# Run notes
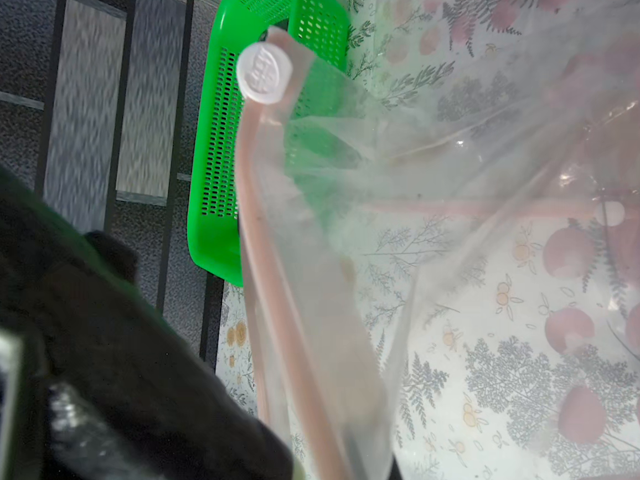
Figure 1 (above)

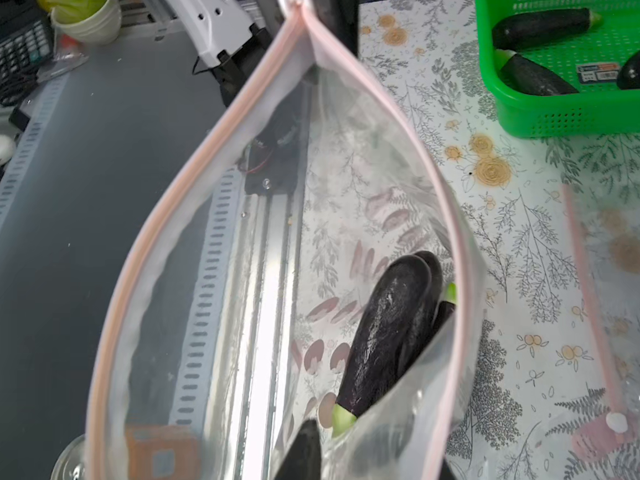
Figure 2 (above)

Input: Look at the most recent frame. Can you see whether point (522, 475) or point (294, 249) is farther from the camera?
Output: point (294, 249)
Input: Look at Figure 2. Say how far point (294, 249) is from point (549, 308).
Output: about 298 millimetres
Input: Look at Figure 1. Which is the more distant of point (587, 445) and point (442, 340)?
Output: point (442, 340)
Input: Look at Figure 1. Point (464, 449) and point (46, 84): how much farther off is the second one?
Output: about 309 millimetres
